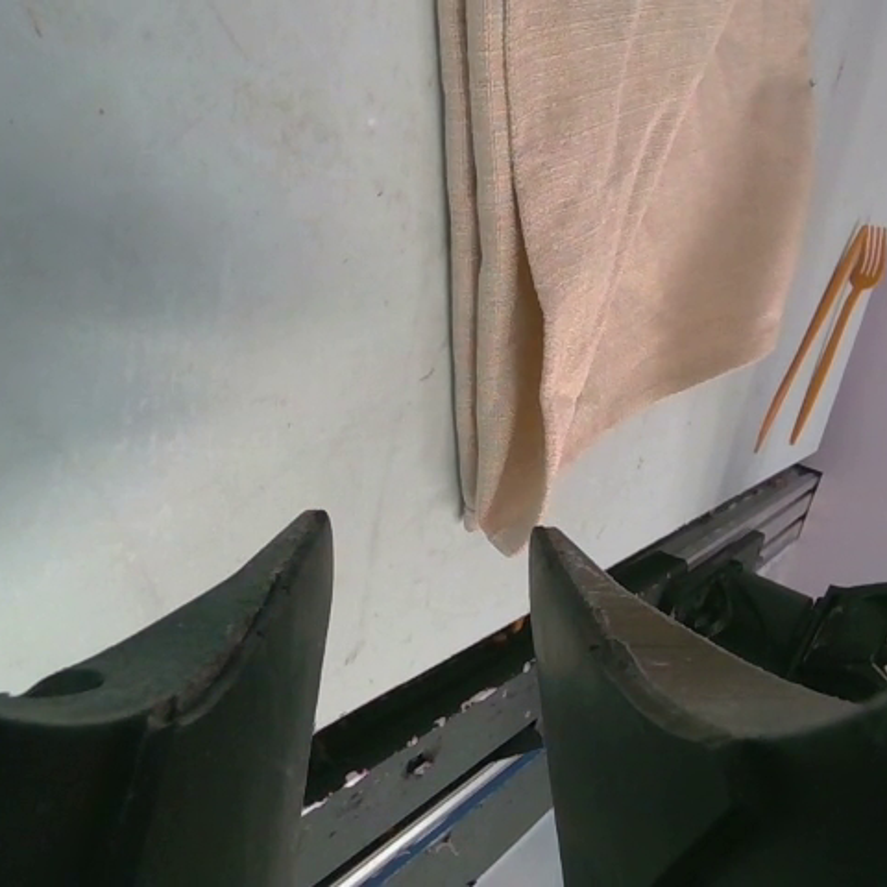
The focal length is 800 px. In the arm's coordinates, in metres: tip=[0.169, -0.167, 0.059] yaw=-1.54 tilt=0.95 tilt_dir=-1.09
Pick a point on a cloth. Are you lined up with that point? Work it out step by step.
Cloth: at (627, 102)
Going straight down, the gripper lands at: (243, 452)
Error right in the picture ≈ 0.142 m
Error up in the picture ≈ 0.062 m
Picture right, in the arm's axes = (cos(yaw), sin(yaw)) = (cos(-1.54), sin(-1.54)) = (0.031, -1.000)
Picture up, in the arm's axes = (-sin(yaw), cos(yaw)) = (1.000, 0.031)
Move = error right × picture right + error up × picture up = 0.142 × (0.031, -1.000) + 0.062 × (1.000, 0.031) = (0.066, -0.140) m
Goal = tip + move = (0.169, -0.167) + (0.066, -0.140) = (0.235, -0.307) m
Length of the move = √(0.066² + (-0.140)²) = 0.155 m
Lined up (within 0.02 m)? 0.155 ≥ 0.02, so no
